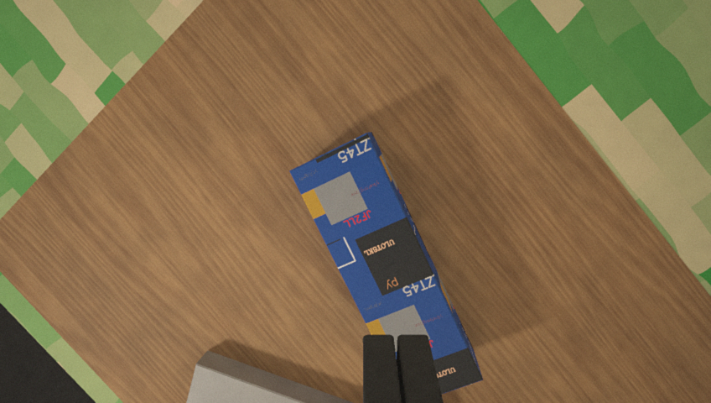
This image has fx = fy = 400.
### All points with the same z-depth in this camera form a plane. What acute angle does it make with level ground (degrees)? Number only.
12

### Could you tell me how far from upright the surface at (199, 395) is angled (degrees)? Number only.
90

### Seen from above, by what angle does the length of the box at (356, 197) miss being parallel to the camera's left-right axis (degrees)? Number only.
64

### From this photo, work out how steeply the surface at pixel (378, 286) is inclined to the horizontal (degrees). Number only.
0

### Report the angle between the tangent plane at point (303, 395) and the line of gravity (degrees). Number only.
0

